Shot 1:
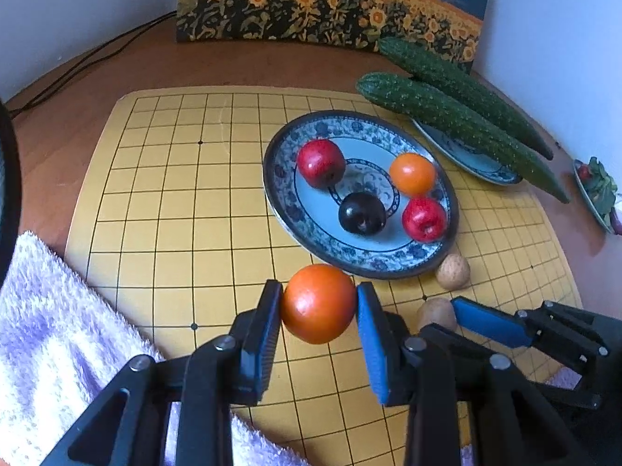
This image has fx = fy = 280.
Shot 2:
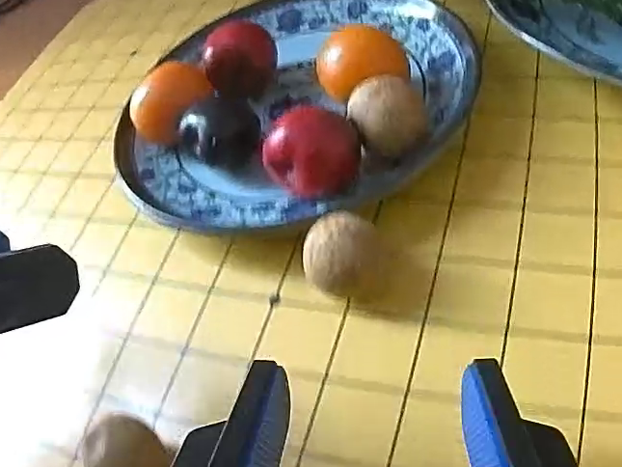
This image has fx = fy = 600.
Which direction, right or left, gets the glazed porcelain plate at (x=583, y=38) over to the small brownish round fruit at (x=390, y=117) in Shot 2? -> left
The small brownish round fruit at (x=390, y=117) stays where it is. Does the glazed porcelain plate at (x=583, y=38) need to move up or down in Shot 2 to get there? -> down
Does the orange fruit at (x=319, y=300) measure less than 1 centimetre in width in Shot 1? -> No
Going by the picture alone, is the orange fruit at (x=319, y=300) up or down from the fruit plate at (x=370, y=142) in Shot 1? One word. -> down
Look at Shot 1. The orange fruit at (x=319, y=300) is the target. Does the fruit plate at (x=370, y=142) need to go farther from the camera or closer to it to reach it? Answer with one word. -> closer
